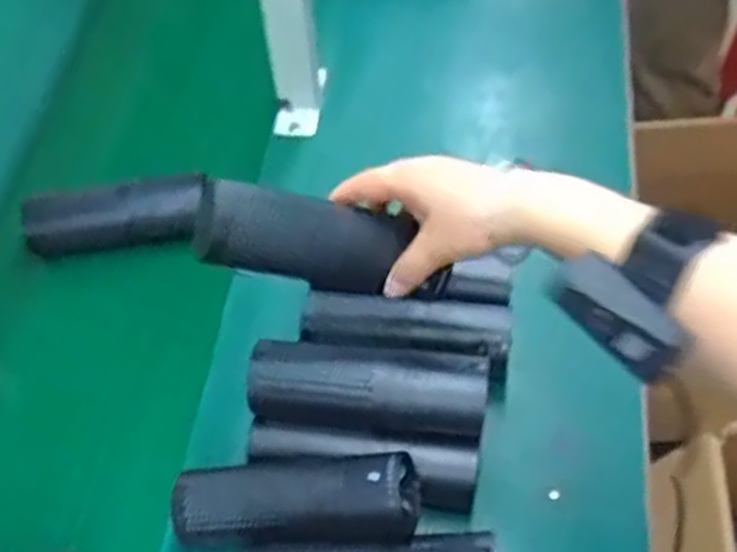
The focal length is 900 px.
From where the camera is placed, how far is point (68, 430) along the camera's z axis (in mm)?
954

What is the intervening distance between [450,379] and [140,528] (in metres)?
0.493

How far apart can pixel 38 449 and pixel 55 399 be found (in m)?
0.057

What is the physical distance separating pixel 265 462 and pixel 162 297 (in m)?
0.365

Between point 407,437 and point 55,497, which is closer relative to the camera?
point 407,437

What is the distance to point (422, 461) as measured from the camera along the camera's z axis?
0.622m

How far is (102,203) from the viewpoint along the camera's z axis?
802mm

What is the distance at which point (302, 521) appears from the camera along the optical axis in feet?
1.916

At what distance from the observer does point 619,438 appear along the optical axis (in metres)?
0.709

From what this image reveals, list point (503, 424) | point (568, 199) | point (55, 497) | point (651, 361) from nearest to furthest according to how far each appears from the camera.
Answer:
point (651, 361), point (568, 199), point (503, 424), point (55, 497)

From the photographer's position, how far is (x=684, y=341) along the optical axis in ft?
1.409

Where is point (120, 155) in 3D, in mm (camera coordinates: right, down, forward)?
(-261, -125, 962)

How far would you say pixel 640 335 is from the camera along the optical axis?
1.423 feet

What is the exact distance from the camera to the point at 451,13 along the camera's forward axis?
42.53 inches

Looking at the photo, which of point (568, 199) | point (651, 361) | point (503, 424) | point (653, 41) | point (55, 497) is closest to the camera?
point (651, 361)

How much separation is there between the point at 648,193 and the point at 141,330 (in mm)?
836

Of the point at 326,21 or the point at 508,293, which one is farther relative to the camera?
the point at 326,21

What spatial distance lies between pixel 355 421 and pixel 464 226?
0.170m

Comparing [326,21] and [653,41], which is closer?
[326,21]

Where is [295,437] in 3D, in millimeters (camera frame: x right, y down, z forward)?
(-52, 114, 627)

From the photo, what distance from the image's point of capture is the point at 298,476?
0.601 meters

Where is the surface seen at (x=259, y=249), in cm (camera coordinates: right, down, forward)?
(-6.8, -1.6, 57.0)

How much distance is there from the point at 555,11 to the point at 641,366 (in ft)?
2.455
